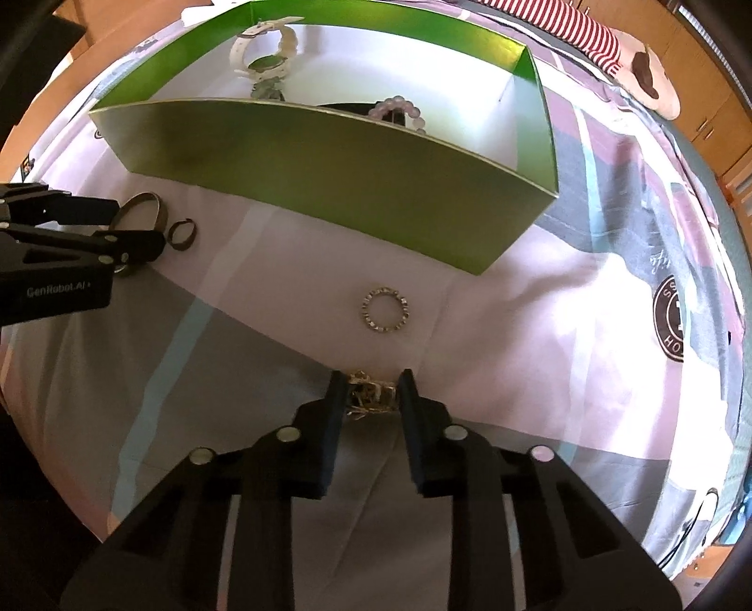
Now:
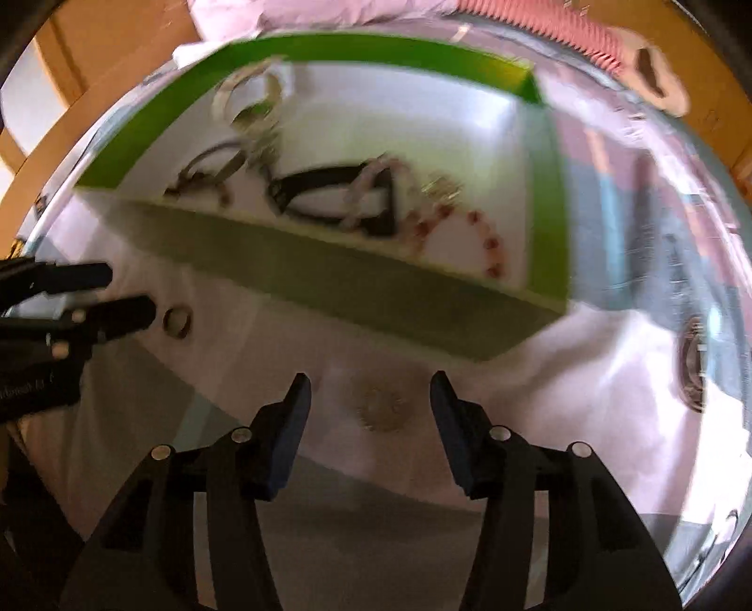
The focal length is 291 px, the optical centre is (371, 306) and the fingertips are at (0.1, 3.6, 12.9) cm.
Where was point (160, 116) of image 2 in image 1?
[178, 57]
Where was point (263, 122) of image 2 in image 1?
[275, 71]
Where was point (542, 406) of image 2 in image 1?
[530, 323]
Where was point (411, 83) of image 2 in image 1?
[415, 54]
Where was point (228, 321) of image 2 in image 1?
[235, 231]
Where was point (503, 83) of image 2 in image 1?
[499, 60]
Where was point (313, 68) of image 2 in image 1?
[326, 31]
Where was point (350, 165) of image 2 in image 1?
[363, 103]
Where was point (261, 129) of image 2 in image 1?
[272, 77]
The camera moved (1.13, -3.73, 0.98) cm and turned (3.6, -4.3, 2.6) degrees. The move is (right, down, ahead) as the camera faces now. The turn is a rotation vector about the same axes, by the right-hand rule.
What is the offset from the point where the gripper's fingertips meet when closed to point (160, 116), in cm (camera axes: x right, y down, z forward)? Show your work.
Same point in image 1: (178, 57)
Lens distortion: too large to triangulate
Depth ~ 14.7 cm
Right of the camera ~ -17.0 cm
Down from the camera ~ -15.3 cm
From the fingertips = (right, down, depth) - fingertips = (-17.0, -15.3, 14.7) - (0.1, 3.6, 12.9) = (-17.1, -18.9, 1.8) cm
Between the fingers? no
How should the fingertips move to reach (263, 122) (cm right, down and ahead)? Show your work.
Same point in image 1: (275, 71)
Lens distortion: too large to triangulate
Depth ~ 19.0 cm
Right of the camera ~ -8.8 cm
Down from the camera ~ -14.9 cm
From the fingertips = (right, down, depth) - fingertips = (-8.8, -14.9, 19.0) - (0.1, 3.6, 12.9) = (-8.9, -18.5, 6.1) cm
Between the fingers? no
